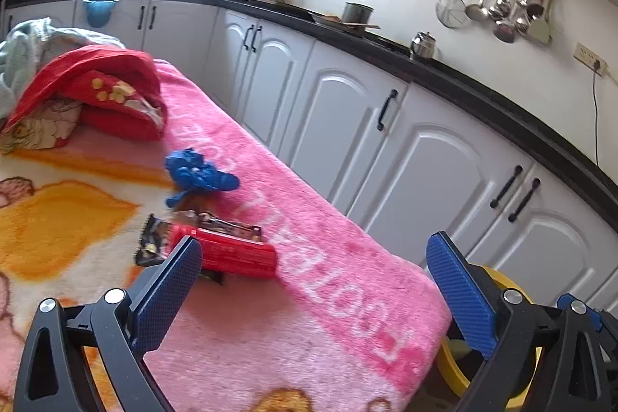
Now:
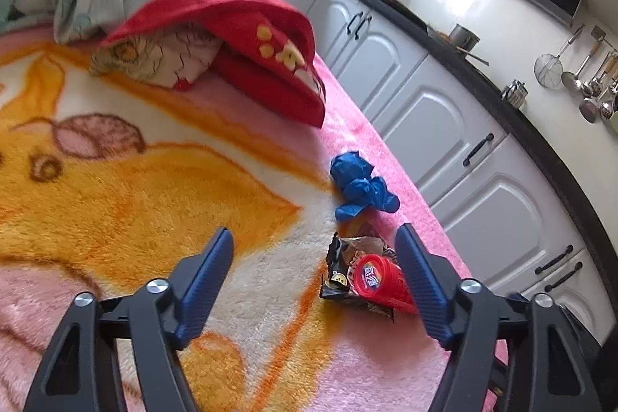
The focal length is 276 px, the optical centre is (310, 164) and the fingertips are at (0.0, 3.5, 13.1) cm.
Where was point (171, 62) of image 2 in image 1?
[49, 128]
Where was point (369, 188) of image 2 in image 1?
[194, 174]
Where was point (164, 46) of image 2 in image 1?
[42, 119]
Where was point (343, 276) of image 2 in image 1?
[154, 246]
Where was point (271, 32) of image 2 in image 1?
[102, 80]
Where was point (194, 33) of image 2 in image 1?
[61, 102]
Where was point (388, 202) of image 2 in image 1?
[222, 181]
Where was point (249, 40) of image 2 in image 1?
[89, 92]
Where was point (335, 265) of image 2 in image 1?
[149, 238]
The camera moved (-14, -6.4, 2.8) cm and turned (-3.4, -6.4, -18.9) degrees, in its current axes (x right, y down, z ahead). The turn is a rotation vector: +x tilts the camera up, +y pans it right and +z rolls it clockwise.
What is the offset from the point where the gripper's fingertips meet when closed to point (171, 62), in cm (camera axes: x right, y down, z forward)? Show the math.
In image 1: (49, 128)
Lens distortion: too large to triangulate
Estimated depth ~ 23.5 cm
Right of the camera ~ -13.8 cm
Down from the camera ~ -10.1 cm
Offset = (right, down, depth) - fingertips = (-13.8, -10.1, 23.5) - (0.0, 3.5, 13.1) = (-13.8, -13.6, 10.4) cm
Between the fingers? no
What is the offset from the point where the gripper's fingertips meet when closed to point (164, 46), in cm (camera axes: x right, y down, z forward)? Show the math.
In image 1: (42, 119)
Lens distortion: too large to triangulate
Estimated depth ~ 22.8 cm
Right of the camera ~ -14.6 cm
Down from the camera ~ -11.7 cm
Offset = (right, down, depth) - fingertips = (-14.6, -11.7, 22.8) - (0.0, 3.5, 13.1) = (-14.6, -15.2, 9.7) cm
Between the fingers? no
